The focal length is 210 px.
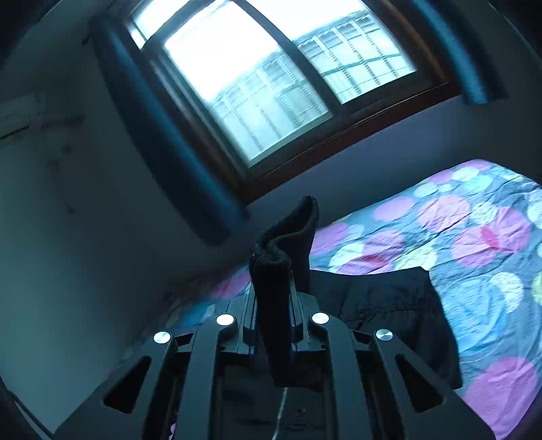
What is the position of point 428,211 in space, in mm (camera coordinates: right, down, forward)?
(410, -48, 448)

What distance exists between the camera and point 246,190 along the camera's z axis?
894 mm

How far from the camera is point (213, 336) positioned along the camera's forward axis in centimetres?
6.4

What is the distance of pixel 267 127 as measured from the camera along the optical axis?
86.3 centimetres

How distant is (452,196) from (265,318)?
0.606m

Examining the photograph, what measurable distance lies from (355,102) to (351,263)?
26.04 inches

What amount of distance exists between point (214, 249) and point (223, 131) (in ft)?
1.937

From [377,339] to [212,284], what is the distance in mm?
966

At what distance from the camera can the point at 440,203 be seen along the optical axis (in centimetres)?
43.2

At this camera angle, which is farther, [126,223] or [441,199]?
[126,223]

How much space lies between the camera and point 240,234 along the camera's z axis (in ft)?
3.235

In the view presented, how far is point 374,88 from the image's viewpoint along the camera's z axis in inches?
26.18

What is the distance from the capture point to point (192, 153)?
817 millimetres

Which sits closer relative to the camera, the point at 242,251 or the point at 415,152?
the point at 415,152

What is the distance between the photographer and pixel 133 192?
100.4 centimetres

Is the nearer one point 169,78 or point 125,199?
point 169,78

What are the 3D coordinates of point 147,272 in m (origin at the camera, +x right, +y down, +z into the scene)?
(-0.850, 0.289, 1.201)

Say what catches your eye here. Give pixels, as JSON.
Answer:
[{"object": "wood-framed window", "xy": [271, 74]}, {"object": "jacket", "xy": [284, 250]}]
